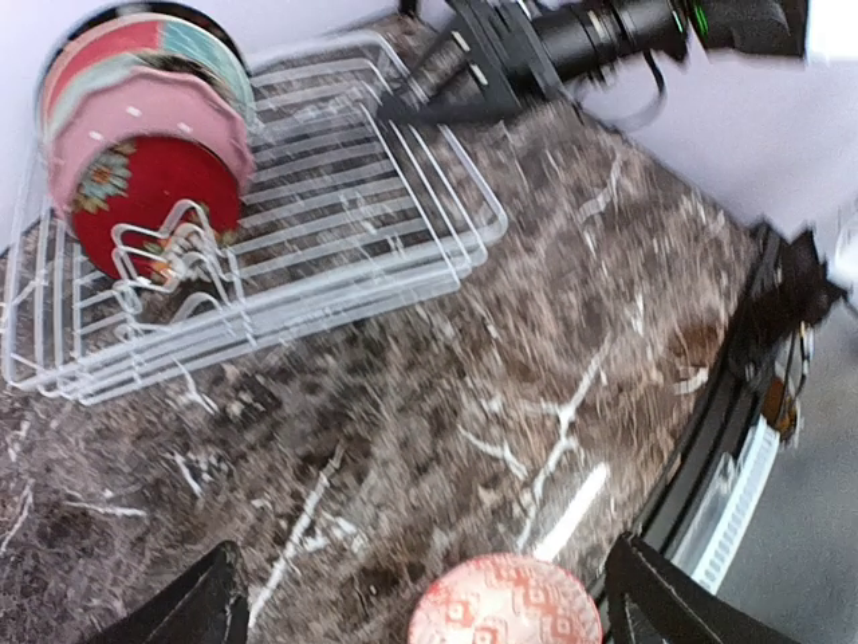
**To come in line with the gripper, should the pink plate near (499,597) be moved right or left in this photo?**
left

**In the image, is the pink plate near (499,597) up or down from the dish rack near (370,215)?**
down

**Hey, the place where the dish rack near (370,215) is: how would the red floral plate near (132,187) have to move to get there, in the camera's left/right, up/down and forward/back?**
right by 194 mm, down by 3 mm, forward by 143 mm

**Relative to the pink plate near (499,597), is the dish rack near (370,215) farther from or closer to the camera?**
farther

